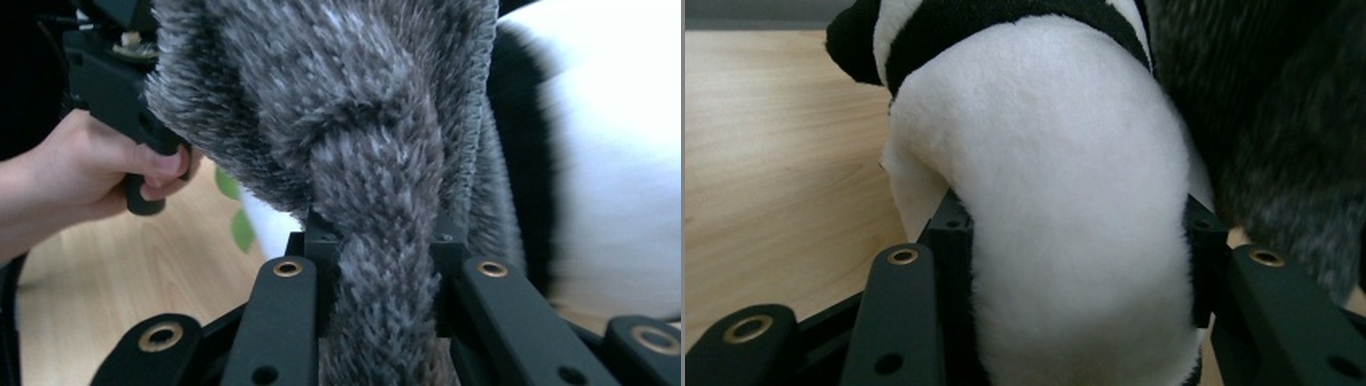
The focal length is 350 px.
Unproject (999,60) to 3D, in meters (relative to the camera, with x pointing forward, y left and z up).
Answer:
(0.086, 0.006, 0.033)

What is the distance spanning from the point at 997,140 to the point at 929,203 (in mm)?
37

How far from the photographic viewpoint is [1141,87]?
3.56 inches

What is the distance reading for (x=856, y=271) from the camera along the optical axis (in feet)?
0.651

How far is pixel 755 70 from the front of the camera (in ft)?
0.908

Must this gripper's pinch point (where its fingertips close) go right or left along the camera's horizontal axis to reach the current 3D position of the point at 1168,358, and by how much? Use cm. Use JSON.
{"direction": "right", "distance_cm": 2.3}

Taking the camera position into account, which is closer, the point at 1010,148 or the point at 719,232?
the point at 1010,148

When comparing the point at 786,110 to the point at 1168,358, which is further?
the point at 786,110

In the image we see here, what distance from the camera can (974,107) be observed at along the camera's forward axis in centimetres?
8.6

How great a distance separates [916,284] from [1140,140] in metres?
0.062

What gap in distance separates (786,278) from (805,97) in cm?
16.3

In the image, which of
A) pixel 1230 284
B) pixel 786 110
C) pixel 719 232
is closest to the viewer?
pixel 1230 284

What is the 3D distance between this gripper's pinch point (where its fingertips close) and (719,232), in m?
0.188

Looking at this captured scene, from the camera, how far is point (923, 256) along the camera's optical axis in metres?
0.070

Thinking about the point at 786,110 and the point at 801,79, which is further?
the point at 801,79

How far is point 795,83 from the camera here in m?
0.285

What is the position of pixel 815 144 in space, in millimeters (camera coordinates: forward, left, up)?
(250, 150, 35)

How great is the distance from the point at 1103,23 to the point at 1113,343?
0.081 meters

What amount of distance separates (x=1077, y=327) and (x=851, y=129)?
0.848ft

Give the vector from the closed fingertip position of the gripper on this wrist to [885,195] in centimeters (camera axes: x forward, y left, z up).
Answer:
(13.0, 10.8, 0.4)

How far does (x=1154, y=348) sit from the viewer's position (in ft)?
0.260

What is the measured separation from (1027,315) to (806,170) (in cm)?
21.7

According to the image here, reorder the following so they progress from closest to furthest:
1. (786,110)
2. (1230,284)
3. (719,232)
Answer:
(1230,284) < (719,232) < (786,110)

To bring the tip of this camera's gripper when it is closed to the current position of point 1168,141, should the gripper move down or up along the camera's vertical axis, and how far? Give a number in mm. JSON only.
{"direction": "up", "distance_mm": 20}

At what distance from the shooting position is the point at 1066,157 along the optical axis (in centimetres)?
8.2

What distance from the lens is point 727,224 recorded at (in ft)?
0.619

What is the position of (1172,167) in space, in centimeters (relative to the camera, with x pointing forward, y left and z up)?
(8.9, -3.8, 0.6)
